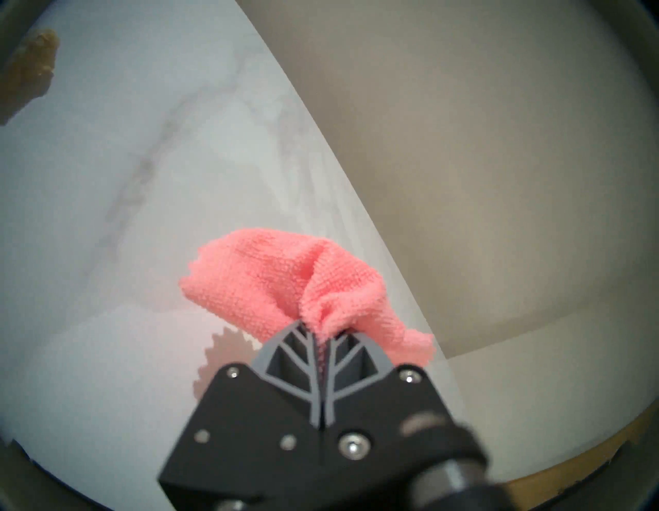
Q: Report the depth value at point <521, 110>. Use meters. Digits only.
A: 0.618
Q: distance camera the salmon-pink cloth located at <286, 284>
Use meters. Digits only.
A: 0.114
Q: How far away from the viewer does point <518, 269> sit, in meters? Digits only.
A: 0.840
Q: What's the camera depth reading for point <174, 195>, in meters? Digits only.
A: 0.165
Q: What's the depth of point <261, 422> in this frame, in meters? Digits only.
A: 0.056
